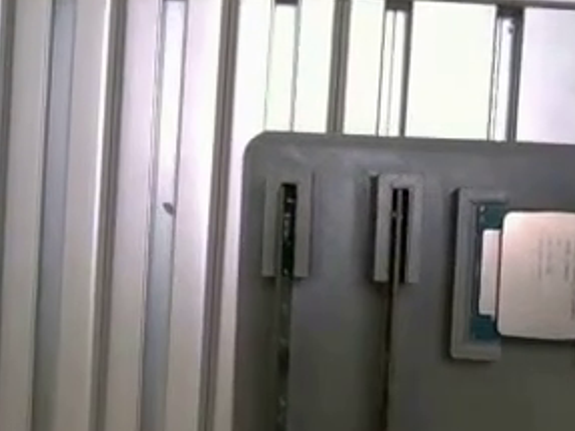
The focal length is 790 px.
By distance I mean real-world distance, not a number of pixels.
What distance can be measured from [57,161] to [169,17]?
0.217 ft

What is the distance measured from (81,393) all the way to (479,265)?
14.8 centimetres

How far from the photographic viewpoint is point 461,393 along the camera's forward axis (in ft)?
0.896

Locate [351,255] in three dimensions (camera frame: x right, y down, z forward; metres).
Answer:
(0.022, 0.014, 0.276)

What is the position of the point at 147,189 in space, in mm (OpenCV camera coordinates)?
(-51, -9, 286)

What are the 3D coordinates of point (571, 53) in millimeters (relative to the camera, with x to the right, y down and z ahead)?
(101, -57, 285)

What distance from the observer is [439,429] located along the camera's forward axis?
0.894 feet

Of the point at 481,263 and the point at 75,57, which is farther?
the point at 75,57

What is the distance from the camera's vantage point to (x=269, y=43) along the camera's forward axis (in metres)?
0.287

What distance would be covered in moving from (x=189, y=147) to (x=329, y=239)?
60mm

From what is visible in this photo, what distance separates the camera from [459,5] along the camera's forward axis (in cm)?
28.6

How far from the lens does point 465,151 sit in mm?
278

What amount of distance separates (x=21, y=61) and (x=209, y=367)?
130 mm

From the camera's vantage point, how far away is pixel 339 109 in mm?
287

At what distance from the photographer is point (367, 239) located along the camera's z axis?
0.276 meters

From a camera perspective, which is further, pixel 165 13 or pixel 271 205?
pixel 165 13

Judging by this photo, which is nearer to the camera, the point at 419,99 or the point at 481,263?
the point at 481,263

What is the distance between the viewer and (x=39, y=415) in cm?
28.2

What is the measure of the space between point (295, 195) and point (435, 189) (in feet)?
0.173

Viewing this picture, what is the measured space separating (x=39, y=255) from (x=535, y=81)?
0.189 meters

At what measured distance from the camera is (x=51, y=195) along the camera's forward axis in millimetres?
287
